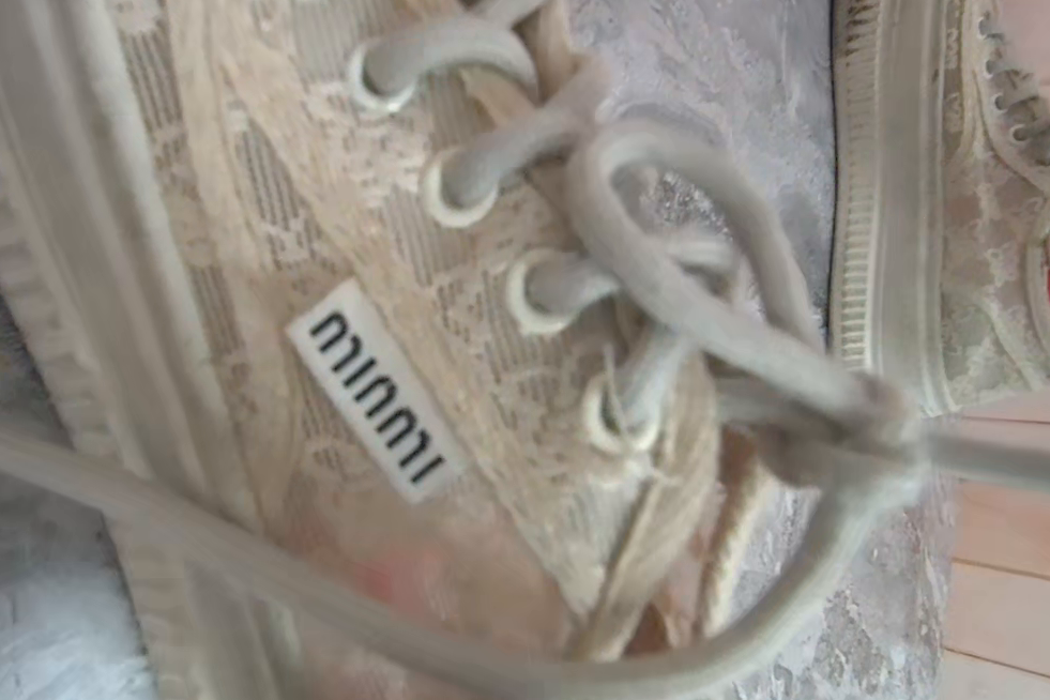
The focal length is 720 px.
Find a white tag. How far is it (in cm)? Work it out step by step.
Pixel: (347, 349)
Edges: (317, 304), (442, 491)
Size in the image = √((442 − 317)² + (491 − 304)²) = 225 px
True size ≈ 2.8 cm
Distance from the camera = focal length × true size / size in the image = 720 × 2.8 / 225 = 9.0 cm
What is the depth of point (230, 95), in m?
0.09
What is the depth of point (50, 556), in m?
0.12
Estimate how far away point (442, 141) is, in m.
0.10
